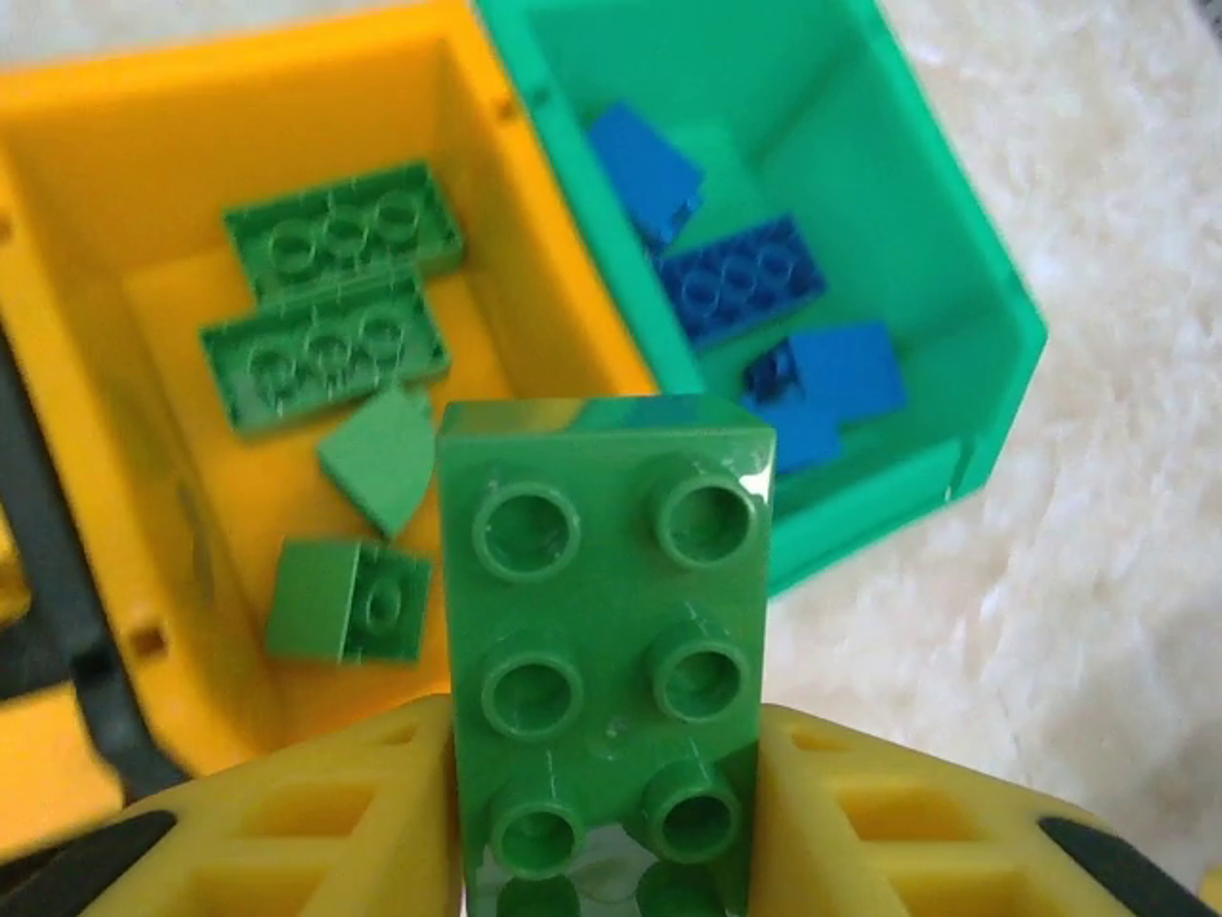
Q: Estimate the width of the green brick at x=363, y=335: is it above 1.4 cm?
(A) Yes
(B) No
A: (A) Yes
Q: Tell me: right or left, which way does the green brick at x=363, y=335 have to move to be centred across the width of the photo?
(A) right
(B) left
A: (A) right
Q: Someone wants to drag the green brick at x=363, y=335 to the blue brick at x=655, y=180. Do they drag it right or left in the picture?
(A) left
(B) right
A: (B) right
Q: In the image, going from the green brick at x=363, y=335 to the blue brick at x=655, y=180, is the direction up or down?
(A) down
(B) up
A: (B) up
